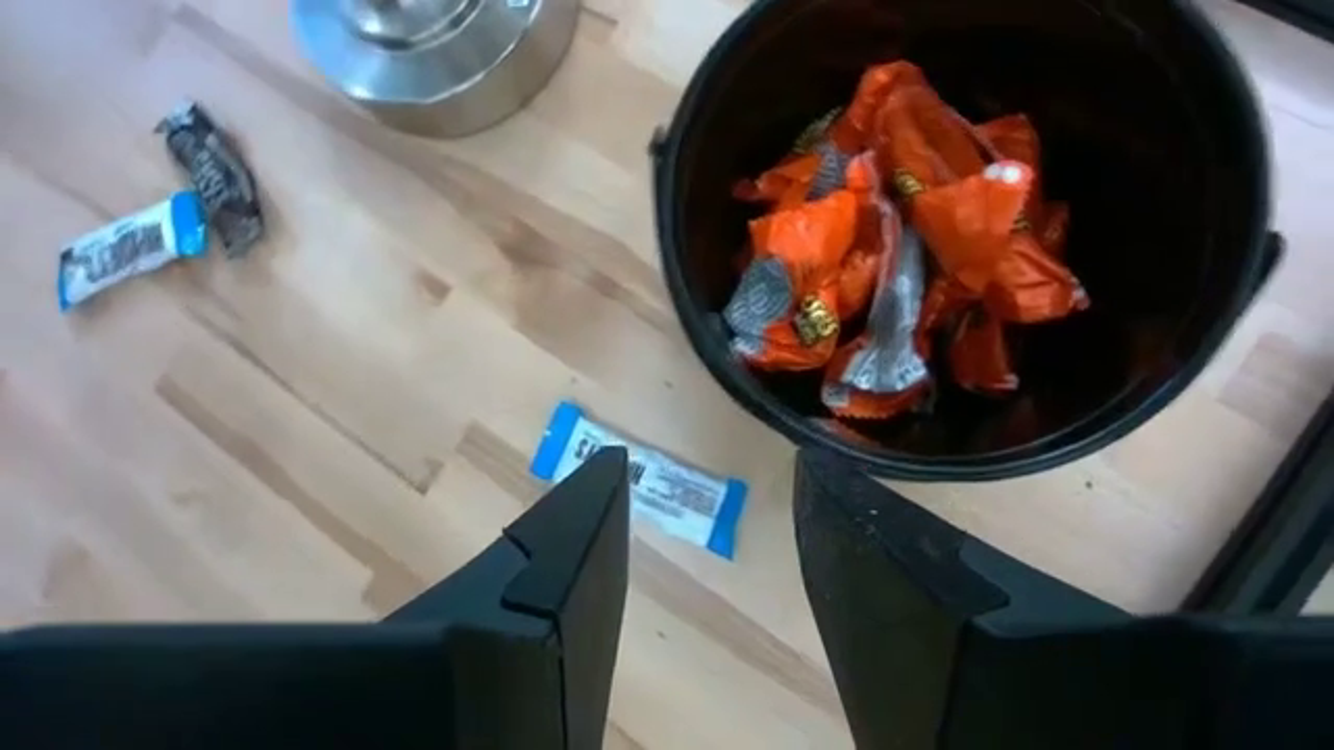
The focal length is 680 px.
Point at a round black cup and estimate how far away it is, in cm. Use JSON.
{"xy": [1114, 69], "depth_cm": 19.0}
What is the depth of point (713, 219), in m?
0.226
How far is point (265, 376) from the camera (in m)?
0.332
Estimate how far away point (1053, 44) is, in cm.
19.8
